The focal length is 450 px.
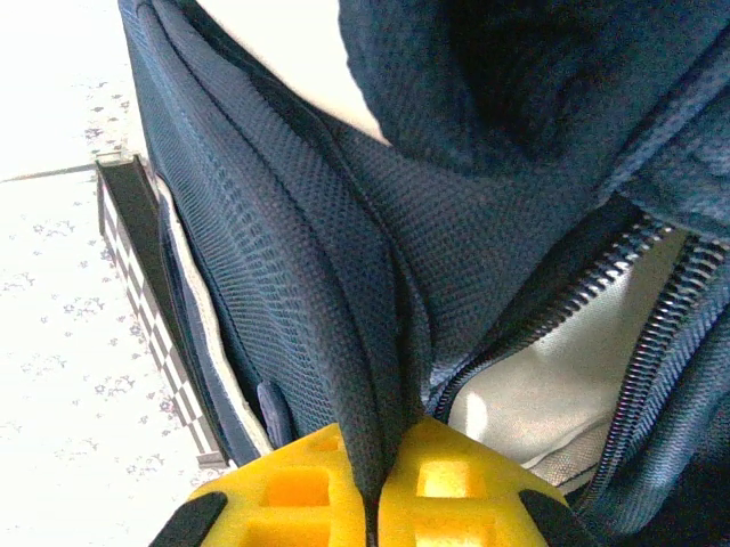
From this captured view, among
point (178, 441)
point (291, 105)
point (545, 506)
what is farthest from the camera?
point (178, 441)

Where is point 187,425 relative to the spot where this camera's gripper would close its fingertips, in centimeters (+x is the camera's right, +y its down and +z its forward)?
(-22.3, 15.3, 45.3)

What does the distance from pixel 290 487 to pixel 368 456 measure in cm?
1.4

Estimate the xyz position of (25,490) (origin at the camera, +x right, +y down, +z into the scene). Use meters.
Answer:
(-0.409, 0.260, 0.528)

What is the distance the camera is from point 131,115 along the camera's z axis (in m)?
0.517

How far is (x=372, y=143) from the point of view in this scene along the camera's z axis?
0.075 m

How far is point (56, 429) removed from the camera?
0.556 m

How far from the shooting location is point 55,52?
0.416 metres

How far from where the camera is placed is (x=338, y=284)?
6.9 centimetres

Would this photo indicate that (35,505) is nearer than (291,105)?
No

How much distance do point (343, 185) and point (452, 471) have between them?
5.0 centimetres

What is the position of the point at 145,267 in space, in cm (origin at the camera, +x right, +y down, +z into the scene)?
(-23.3, -0.6, 46.5)

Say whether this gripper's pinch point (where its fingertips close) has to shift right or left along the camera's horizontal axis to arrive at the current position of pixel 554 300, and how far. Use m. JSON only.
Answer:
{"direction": "right", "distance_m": 0.034}

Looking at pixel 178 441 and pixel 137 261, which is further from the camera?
pixel 178 441

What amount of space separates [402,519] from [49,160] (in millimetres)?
704

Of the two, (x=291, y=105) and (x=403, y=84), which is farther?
(x=291, y=105)

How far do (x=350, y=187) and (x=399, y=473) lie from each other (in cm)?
4.7

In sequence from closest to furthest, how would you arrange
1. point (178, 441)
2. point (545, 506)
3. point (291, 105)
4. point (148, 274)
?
point (545, 506)
point (291, 105)
point (148, 274)
point (178, 441)

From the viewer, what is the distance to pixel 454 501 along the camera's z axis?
0.198 ft

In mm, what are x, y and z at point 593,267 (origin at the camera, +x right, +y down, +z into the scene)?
(40, -1, 78)

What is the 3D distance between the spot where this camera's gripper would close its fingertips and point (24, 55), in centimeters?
50.4

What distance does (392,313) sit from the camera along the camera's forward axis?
7.5 cm

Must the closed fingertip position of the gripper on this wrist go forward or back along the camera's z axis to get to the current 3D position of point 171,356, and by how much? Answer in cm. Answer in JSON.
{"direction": "forward", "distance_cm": 39.2}

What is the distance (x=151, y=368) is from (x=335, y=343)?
647 mm

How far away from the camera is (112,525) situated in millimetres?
563

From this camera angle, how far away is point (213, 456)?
1.567 ft

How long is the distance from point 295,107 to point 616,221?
0.061 meters
